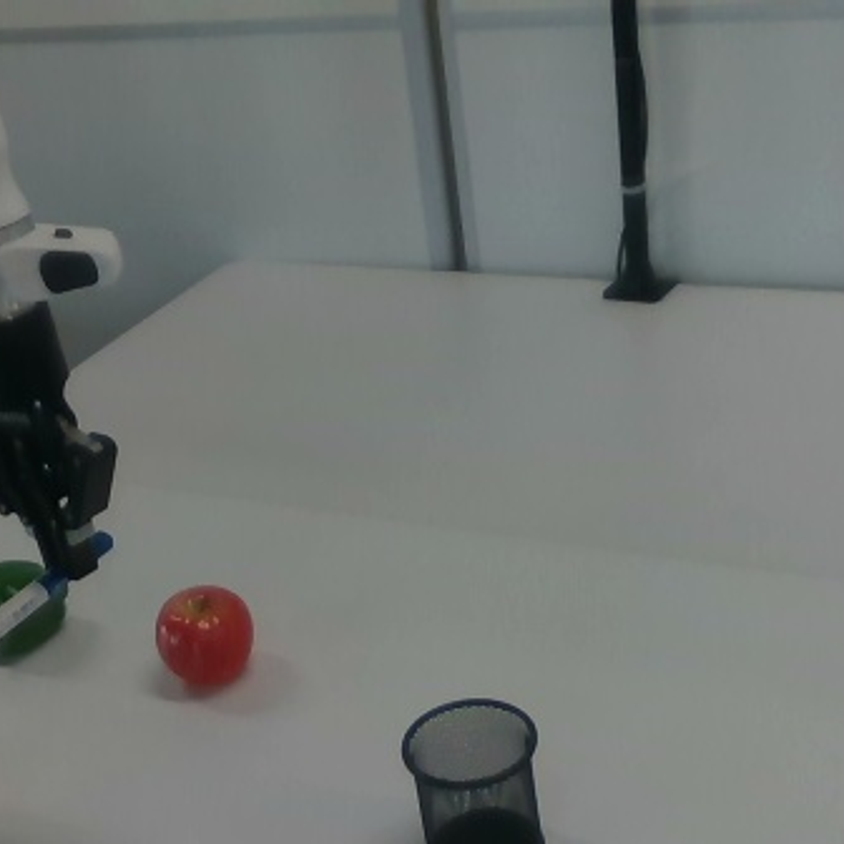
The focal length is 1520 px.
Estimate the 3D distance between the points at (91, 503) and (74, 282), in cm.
14.2
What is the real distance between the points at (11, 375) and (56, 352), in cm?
3.6
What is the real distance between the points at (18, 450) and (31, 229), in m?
0.135
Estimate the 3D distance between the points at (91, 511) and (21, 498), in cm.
5.3
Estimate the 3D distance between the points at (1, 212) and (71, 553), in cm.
22.1
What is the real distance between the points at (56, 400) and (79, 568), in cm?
11.7
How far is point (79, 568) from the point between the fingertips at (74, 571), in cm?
1.9
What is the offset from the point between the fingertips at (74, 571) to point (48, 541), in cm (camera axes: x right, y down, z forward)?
-1.5, -2.0, -0.8
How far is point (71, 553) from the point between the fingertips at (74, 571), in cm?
2.6
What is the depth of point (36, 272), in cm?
89.2
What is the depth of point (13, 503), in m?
0.991
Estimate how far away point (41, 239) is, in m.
0.894
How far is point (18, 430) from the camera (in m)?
0.950
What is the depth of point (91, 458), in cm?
92.8
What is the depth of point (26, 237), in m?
0.894
